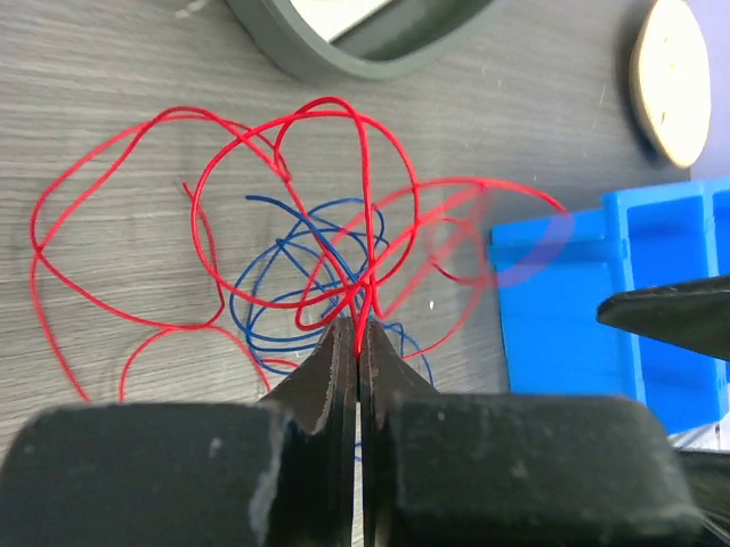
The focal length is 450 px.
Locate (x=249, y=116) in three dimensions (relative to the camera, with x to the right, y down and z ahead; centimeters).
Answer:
(-6.7, -9.1, 25.5)

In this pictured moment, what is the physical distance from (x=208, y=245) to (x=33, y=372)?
9.7cm

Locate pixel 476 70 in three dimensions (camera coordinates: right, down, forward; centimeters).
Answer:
(9.0, -16.9, 36.5)

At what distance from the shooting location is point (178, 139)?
233 millimetres

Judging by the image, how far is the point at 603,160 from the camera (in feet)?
1.586

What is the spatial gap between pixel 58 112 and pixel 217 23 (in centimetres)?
9.7

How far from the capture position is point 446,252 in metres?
0.344

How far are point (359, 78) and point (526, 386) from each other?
10.79 inches

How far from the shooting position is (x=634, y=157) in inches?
20.68

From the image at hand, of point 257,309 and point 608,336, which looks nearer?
point 257,309

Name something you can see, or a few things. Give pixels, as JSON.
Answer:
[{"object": "red cable", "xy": [365, 205]}]

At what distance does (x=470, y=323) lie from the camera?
0.359 meters

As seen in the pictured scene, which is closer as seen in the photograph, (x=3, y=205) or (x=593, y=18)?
(x=3, y=205)

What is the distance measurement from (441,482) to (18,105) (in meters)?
0.244

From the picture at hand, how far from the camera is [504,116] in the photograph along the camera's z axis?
386 millimetres

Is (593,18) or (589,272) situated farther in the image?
(593,18)

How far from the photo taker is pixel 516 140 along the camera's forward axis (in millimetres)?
396

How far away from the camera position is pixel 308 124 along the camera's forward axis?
0.906ft
